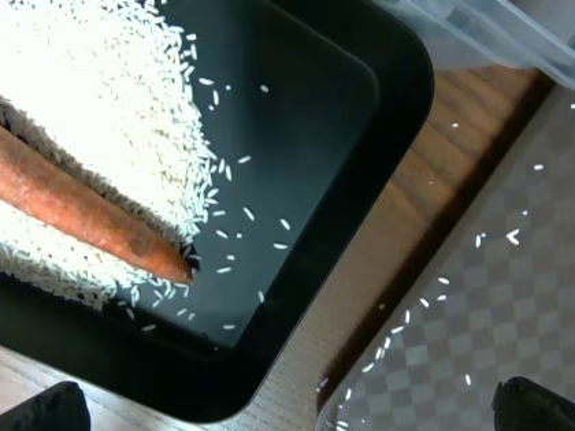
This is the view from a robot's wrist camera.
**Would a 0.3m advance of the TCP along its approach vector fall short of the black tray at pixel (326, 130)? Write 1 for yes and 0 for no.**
0

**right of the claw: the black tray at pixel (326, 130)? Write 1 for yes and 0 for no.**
1

